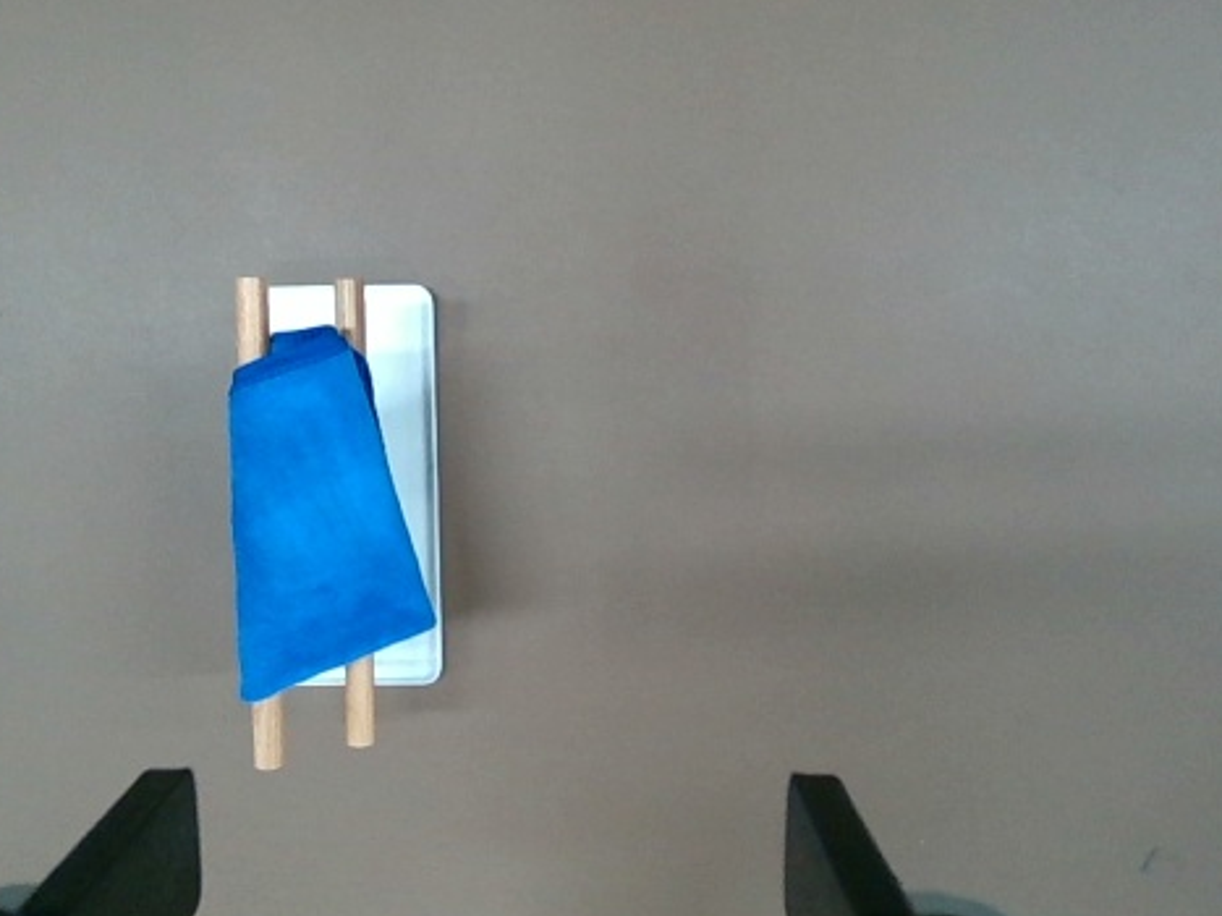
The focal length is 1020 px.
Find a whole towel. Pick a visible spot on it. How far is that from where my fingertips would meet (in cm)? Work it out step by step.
Where the fingertips would meet: pixel (491, 837), depth ≈ 16.4 cm
Whole towel: pixel (323, 548), depth ≈ 48.5 cm
Ahead = object depth - fingertip depth = 48.5 - 16.4 = 32.1 cm
Right of the fingertips ≈ -10.0 cm
Down from the fingertips ≈ -1.7 cm
Straight-line distance = √(ahead² + right² + down²) = √(32.1² + (-10.0)² + (-1.7)²) = 33.7 cm
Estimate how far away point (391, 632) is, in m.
0.495
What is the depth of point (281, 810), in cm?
63.5
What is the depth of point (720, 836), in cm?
63.7
